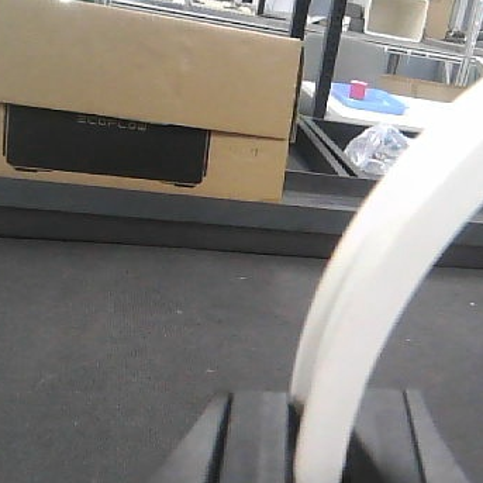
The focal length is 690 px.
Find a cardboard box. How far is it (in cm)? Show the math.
Pixel: (114, 96)
Endpoints: (82, 183), (102, 6)
Apparent size = sqrt((102 - 82)^2 + (183 - 6)^2) = 178 px
Real size: about 21.2 cm
Distance = focal length * real size / apparent size = 690 * 21.2 / 178 = 82.2 cm
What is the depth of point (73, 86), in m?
0.83
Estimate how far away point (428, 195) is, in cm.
8.9
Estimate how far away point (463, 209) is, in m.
0.09
